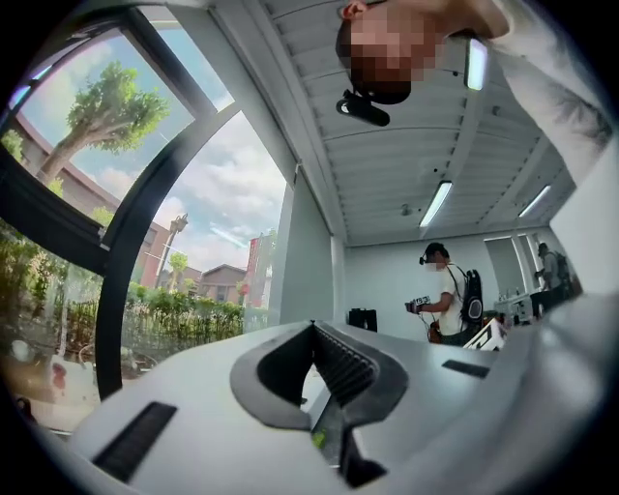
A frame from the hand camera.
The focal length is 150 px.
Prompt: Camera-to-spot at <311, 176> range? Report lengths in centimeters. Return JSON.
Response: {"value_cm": 172}

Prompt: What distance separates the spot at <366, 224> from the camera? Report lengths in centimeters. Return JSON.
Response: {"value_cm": 320}

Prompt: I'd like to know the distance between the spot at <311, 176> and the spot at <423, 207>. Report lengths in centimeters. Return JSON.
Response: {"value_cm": 236}

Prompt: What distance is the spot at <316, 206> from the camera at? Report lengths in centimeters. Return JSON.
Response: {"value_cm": 214}

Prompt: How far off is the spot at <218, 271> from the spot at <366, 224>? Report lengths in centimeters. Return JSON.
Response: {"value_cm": 320}

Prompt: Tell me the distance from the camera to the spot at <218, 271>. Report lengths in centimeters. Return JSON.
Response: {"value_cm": 58}

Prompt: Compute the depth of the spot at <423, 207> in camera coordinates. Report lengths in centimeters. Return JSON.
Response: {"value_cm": 244}

